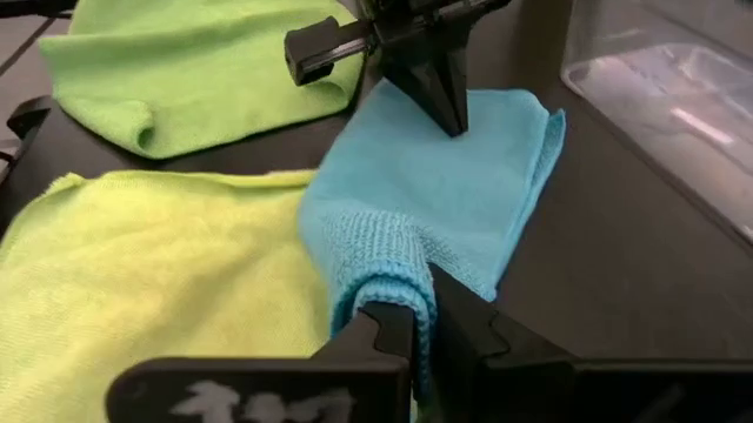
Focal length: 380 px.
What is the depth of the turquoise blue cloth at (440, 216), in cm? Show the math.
Real span ≈ 13.0 cm
Edge pixels: (328, 155), (510, 255)
Span in pixels = √((510 - 328)² + (255 - 155)²) = 208 px
Distance from the camera = focal length × real span / span in pixels = 380 × 13.0 / 208 = 23.8 cm
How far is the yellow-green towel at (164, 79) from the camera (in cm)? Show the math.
Real span ≈ 27.1 cm
Edge pixels: (53, 79), (357, 79)
Span in pixels = 357 - 53 = 304 px
Distance from the camera = focal length × real span / span in pixels = 380 × 27.1 / 304 = 33.9 cm
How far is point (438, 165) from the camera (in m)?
0.25
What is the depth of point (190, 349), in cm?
18.2
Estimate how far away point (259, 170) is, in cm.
27.0
